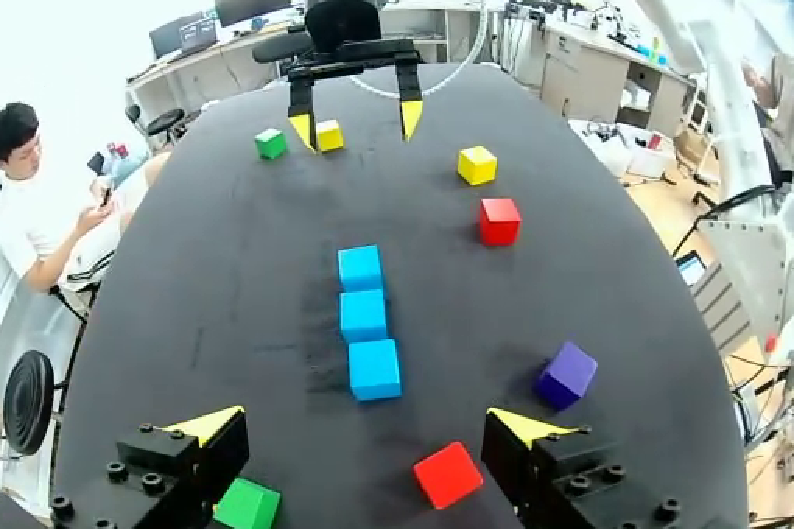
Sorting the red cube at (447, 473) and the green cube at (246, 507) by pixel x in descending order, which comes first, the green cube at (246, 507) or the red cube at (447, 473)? the red cube
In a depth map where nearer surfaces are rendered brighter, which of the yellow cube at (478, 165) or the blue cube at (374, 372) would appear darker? the yellow cube
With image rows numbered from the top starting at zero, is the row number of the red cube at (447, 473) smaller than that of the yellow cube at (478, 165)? no
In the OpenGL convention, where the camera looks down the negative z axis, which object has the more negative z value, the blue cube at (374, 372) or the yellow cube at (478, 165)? the yellow cube
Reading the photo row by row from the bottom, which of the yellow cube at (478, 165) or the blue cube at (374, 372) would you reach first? the blue cube
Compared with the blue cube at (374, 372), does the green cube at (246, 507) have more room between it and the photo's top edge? yes
